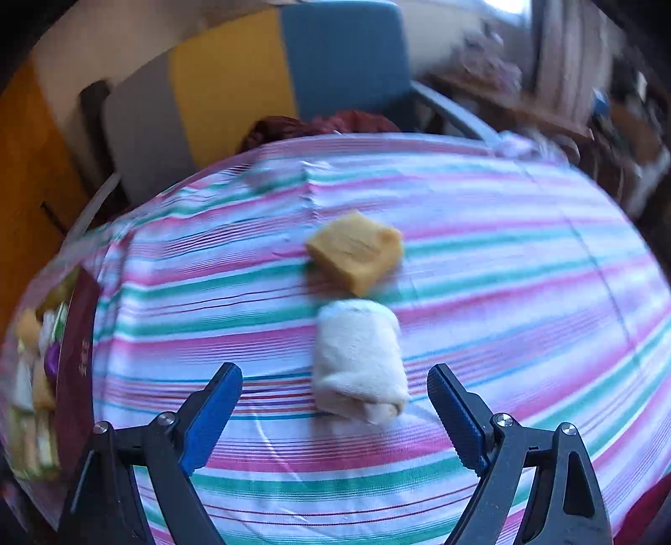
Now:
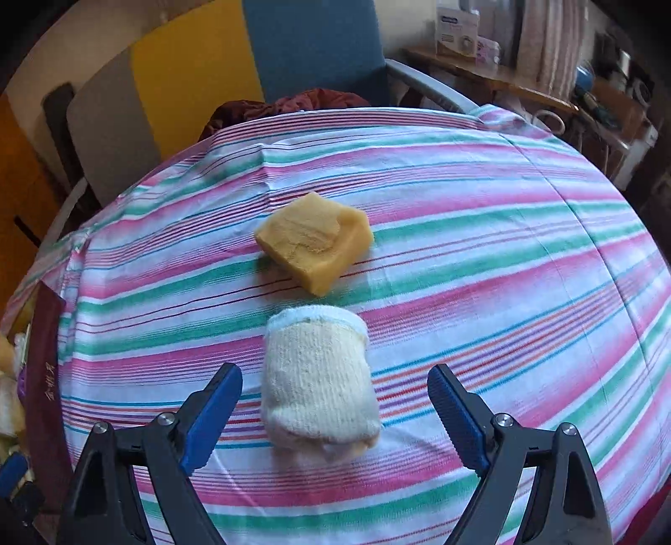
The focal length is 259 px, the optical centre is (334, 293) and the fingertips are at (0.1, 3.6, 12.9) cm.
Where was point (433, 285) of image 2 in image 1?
[450, 293]
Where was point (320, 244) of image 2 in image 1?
[362, 253]
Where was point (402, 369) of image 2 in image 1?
[424, 358]
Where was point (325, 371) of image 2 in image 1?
[368, 347]
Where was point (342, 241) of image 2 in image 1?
[380, 252]
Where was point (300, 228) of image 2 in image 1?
[347, 239]
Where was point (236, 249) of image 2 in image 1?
[285, 253]
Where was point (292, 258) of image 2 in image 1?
[340, 263]
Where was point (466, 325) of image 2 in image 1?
[476, 326]
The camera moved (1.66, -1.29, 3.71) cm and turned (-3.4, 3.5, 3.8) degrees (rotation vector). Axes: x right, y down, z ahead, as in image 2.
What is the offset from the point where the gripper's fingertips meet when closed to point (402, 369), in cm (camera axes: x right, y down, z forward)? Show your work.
Match in image 1: (424, 358)
Lens distortion: small
With the camera's turn undone = (424, 358) rotated by (3.4, -3.5, -3.8) degrees = (409, 335)
Disparity in y = 335 - 369 = -34 px
Pixels from centre = 335 - 293 = 42 px
Depth = (focal length × move down - pixels from centre × move ahead) / disparity = (259 × (-1.29) - 42 × 3.71) / (-34) = (-334.11 - 155.82) / (-34) = -489.93 / (-34) = 14.4 cm
Right of the camera ≈ 4.0 cm
Down from the camera ≈ 4.5 cm
Offset = (right, down, depth) - fingertips = (4.0, 4.5, 14.4) - (0.1, 3.6, 12.9) = (3.9, 0.9, 1.5) cm
Is that point where the fingertips would close? maybe
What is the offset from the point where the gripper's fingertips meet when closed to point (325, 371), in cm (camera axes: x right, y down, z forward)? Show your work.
Match in image 1: (368, 347)
Lens distortion: small
With the camera's turn undone = (368, 347) rotated by (3.4, -3.5, -3.8) degrees = (355, 329)
Disparity in y = 329 - 371 = -42 px
Pixels from centre = 329 - 293 = 36 px
Depth = (focal length × move down - pixels from centre × move ahead) / disparity = (259 × (-1.29) - 36 × 3.71) / (-42) = (-334.11 - 133.56) / (-42) = -467.67 / (-42) = 11.1 cm
Right of the camera ≈ -0.4 cm
Down from the camera ≈ 3.5 cm
Offset = (right, down, depth) - fingertips = (-0.4, 3.5, 11.1) - (0.1, 3.6, 12.9) = (-0.5, -0.1, -1.8) cm
Is that point where the fingertips would close? yes
